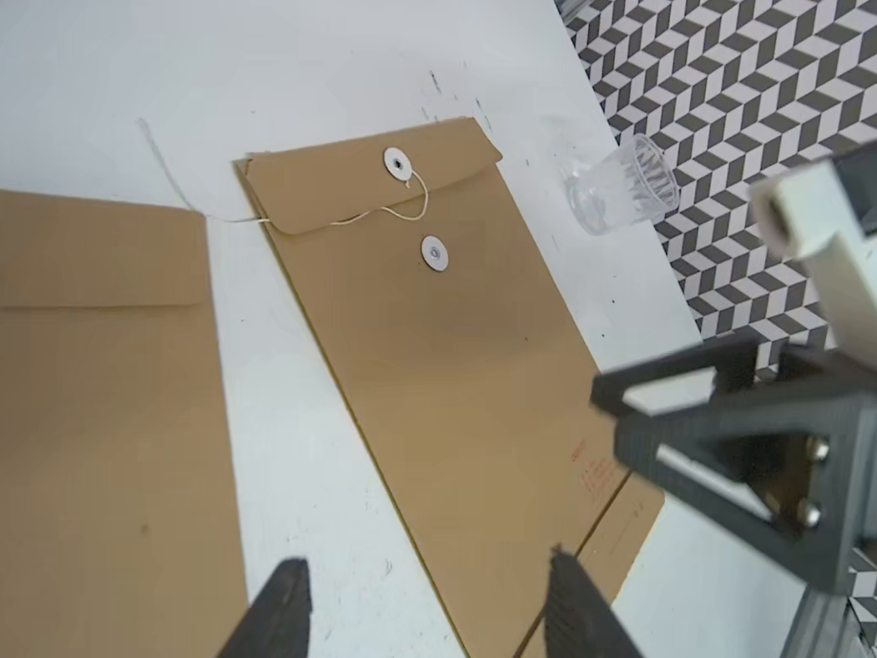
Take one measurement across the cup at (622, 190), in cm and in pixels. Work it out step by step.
Real size: about 6.8 cm
Edges: (601, 160), (645, 221)
Apparent size = sqrt((645 - 601)^2 + (221 - 160)^2) = 75 px
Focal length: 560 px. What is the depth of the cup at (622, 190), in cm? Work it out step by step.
Depth = focal length * real size / apparent size = 560 * 6.8 / 75 = 50.8 cm
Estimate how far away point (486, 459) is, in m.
0.356
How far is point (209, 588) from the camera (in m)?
0.231
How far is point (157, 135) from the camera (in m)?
0.295
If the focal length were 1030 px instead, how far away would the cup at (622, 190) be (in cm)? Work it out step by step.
Depth = focal length * real size / apparent size = 1030 * 6.8 / 75 = 93.4 cm
